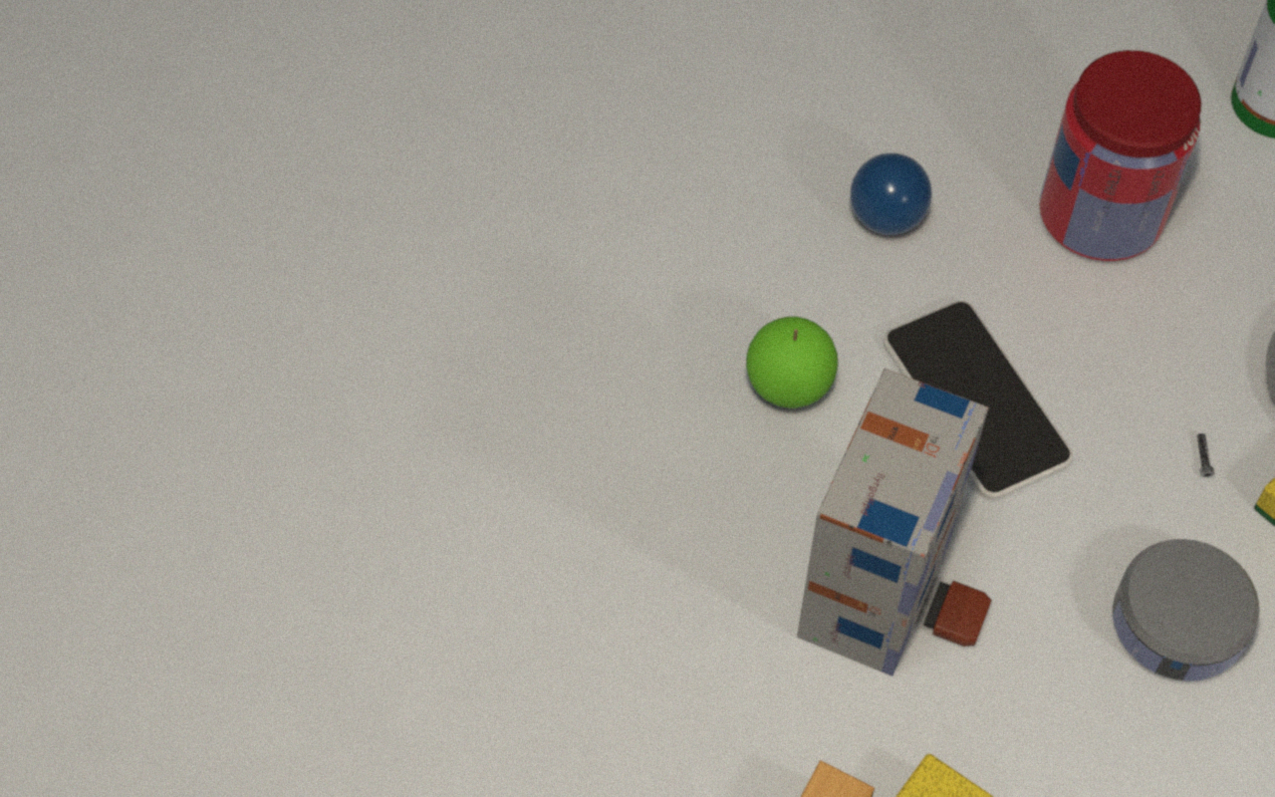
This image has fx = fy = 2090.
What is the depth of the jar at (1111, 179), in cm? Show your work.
Actual size ~ 14.7 cm
Edges: (1086, 256), (1153, 54)
Size in the image = sqrt((1153 - 1086)**2 + (256 - 54)**2) = 213 px
Depth = focal length * actual size / size in the image = 2090 * 14.7 / 213 = 144.2 cm
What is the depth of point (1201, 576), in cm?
129.3
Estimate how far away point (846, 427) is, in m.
1.387
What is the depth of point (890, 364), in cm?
141.3
